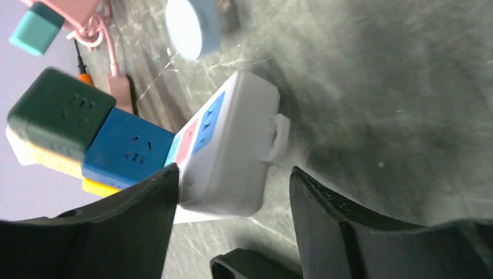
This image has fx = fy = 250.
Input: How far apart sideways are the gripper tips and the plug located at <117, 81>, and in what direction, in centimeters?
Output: left: 18.7
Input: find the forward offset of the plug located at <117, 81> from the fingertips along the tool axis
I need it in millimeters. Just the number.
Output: 220
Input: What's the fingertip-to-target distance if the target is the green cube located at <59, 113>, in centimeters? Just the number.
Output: 15.3
